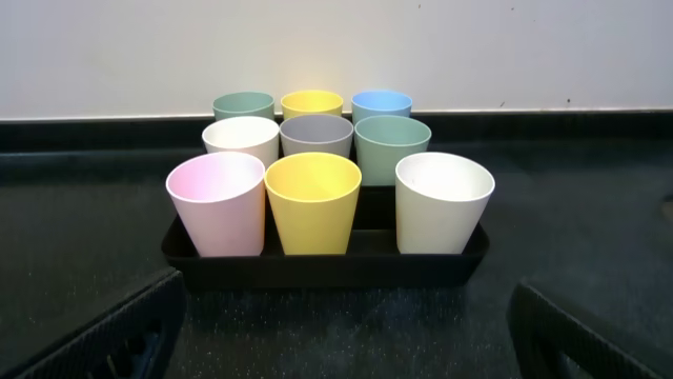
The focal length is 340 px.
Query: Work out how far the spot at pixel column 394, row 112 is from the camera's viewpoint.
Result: 388 millimeters.
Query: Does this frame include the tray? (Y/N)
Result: Y.
